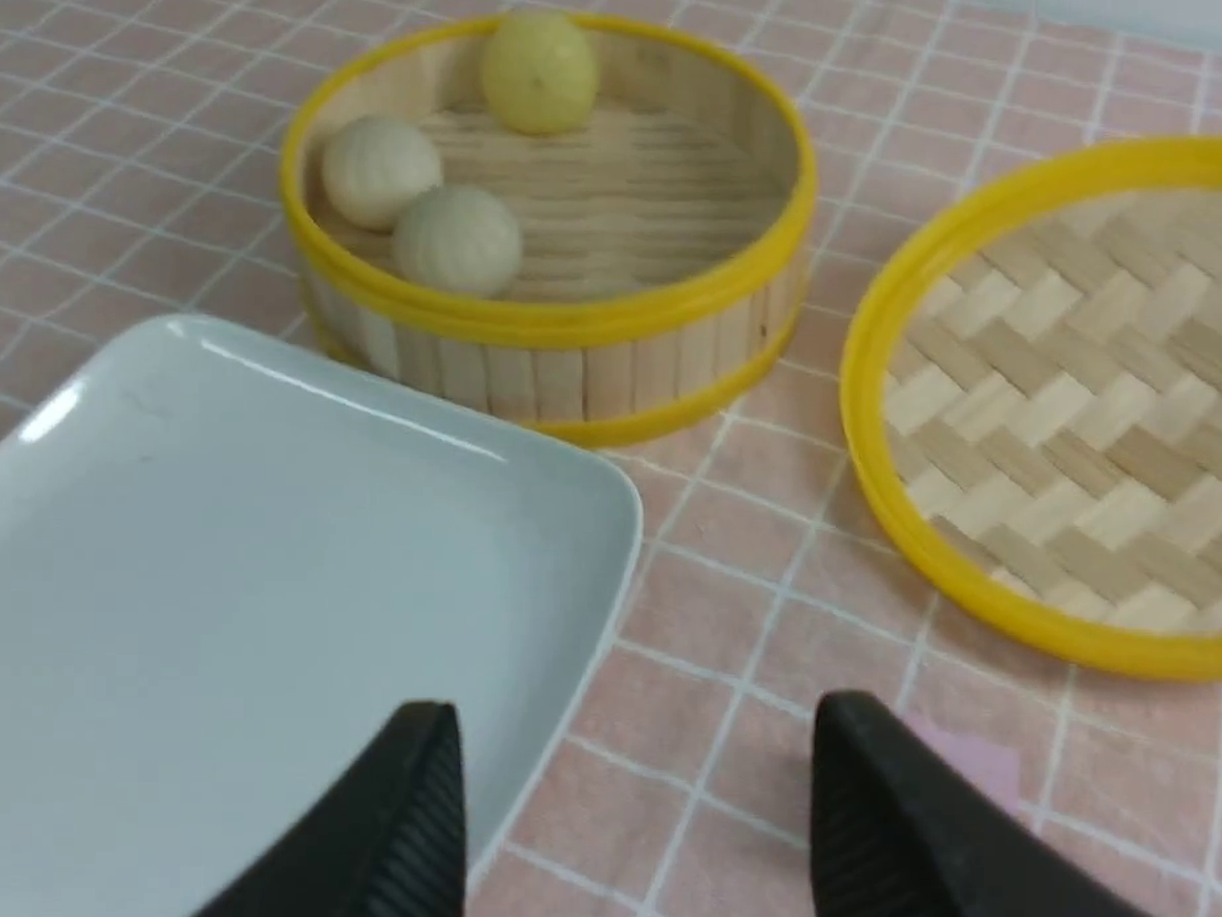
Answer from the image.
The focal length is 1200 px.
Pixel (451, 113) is 0.032 m above the table.
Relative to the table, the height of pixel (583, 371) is 0.040 m.
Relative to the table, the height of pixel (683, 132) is 0.028 m.
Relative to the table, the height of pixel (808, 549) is 0.000 m.
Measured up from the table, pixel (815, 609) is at 0.000 m.
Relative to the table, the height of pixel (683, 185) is 0.025 m.
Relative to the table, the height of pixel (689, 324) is 0.051 m.
